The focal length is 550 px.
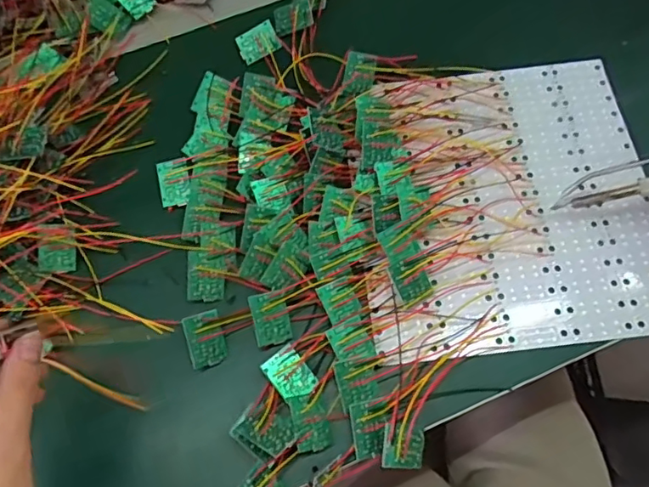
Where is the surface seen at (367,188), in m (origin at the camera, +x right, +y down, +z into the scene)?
(0.033, -0.043, 0.428)

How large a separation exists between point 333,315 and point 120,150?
22.5cm

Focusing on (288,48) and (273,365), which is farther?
(288,48)

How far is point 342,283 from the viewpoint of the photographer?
0.40 meters

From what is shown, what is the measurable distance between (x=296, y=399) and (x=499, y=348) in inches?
5.73

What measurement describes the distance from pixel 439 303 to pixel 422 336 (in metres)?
0.03

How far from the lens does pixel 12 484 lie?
272 mm

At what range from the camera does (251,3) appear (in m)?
0.52

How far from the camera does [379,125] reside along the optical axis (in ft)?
1.40

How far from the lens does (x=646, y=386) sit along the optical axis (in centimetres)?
121.2

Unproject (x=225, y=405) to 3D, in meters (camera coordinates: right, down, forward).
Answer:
(-0.074, 0.121, 0.413)

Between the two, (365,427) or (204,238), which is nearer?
(365,427)

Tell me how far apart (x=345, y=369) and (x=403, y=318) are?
5.8 centimetres

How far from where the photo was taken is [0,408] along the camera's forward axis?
27.9 cm

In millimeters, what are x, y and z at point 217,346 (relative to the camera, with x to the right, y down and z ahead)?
(-74, 72, 386)

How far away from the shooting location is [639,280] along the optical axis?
402mm

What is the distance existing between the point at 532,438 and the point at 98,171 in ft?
1.41

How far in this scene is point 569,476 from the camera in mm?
473

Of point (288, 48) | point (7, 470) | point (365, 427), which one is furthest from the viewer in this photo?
point (288, 48)

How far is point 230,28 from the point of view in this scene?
507mm

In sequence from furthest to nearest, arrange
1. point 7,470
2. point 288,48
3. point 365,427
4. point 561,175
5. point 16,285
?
point 288,48 > point 561,175 > point 16,285 > point 365,427 > point 7,470

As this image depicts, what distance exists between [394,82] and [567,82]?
147 mm

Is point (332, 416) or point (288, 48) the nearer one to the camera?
point (332, 416)
